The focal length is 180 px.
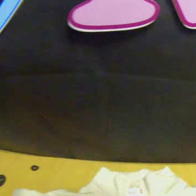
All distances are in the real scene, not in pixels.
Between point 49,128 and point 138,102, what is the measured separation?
20.3 centimetres

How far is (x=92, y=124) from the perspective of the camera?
32.0 centimetres

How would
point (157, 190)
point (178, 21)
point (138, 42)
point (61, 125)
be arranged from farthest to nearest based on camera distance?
point (61, 125), point (157, 190), point (138, 42), point (178, 21)

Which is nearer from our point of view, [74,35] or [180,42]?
[180,42]

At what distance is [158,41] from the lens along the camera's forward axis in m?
0.21

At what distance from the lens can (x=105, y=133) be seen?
0.32m

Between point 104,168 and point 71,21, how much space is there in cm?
34.4

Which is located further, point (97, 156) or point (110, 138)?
point (97, 156)

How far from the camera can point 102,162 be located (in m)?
0.41

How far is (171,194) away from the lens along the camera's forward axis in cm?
25.9

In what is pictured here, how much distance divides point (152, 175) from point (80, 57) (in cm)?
28.7

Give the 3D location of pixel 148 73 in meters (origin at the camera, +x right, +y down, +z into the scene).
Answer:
(0.067, -0.040, 0.237)

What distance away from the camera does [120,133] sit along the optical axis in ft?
1.02

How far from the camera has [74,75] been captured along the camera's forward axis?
0.28 m

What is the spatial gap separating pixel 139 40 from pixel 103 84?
0.295ft

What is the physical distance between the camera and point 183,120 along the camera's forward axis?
258 mm

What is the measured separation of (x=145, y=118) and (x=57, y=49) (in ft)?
0.64

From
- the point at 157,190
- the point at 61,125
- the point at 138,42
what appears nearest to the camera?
the point at 138,42

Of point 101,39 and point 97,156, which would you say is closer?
point 101,39

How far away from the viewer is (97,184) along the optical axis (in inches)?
13.38

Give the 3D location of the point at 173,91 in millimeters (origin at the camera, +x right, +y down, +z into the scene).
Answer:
(107, -13, 237)

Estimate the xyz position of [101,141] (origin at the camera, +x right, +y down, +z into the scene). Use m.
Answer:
(0.005, 0.093, 0.339)

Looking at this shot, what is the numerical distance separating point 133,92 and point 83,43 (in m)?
0.12
